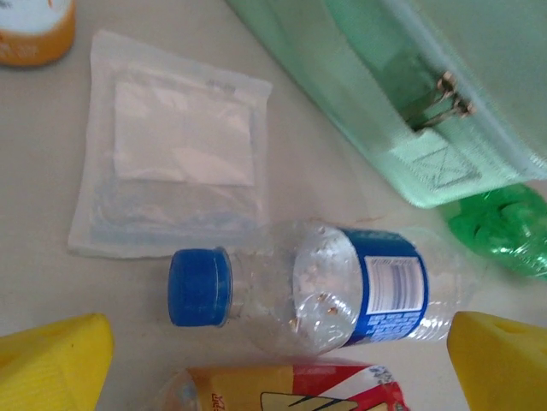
**How far forward must the end effector still travel before its fingertips draw level with the blue-labelled bottle at pixel (314, 287)? Measure in mm.**
approx. 36 mm

**How far forward must the end effector still travel before its fingertips draw level with the green bottle at pixel (500, 223)? Measure in mm.**
approx. 139 mm

**The blue-labelled bottle at pixel (314, 287), left or right of the fingertips, and how much? Measure in mm.**
14 mm to the right

